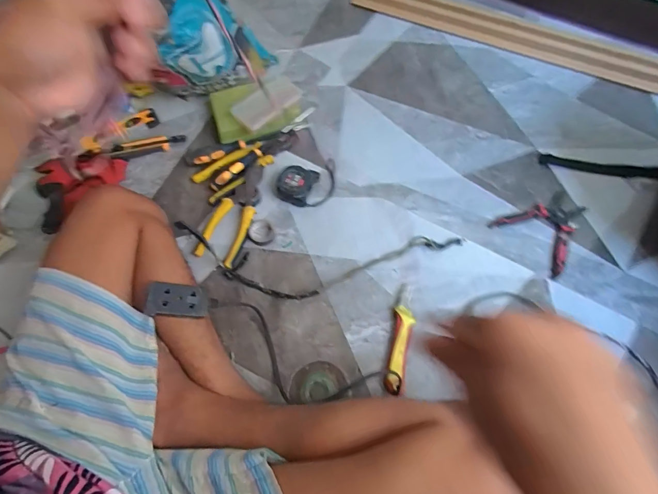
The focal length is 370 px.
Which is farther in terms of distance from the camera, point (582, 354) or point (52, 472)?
point (52, 472)

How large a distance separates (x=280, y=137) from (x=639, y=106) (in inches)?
29.23

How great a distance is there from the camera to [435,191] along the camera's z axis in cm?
68.6

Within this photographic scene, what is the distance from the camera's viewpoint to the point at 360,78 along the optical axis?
813 mm

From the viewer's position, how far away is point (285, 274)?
622 mm

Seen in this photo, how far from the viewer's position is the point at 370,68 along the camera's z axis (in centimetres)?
82.1

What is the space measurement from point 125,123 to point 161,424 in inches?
23.02

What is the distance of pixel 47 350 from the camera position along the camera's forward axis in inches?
17.41

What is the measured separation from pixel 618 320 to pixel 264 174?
646 mm

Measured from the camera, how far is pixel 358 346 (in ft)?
1.873

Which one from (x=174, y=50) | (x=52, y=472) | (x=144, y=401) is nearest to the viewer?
(x=52, y=472)

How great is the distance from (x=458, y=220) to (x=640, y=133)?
442 mm

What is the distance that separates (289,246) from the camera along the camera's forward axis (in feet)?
2.124

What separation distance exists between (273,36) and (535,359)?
0.927 meters

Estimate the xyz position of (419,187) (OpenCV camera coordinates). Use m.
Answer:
(0.169, -0.112, 0.688)

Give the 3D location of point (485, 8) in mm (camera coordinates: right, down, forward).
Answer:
(390, -593, 913)

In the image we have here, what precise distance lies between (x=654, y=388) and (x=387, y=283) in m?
0.412

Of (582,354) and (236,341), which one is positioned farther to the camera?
(236,341)

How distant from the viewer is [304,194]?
2.158 ft

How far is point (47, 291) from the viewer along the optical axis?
18.51 inches

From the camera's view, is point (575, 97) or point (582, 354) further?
point (575, 97)

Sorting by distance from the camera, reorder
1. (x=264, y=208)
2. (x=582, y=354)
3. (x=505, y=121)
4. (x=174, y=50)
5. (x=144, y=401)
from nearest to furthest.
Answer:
1. (x=582, y=354)
2. (x=144, y=401)
3. (x=174, y=50)
4. (x=264, y=208)
5. (x=505, y=121)

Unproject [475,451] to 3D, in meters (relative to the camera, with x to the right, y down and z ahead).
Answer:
(0.131, 0.182, 0.328)
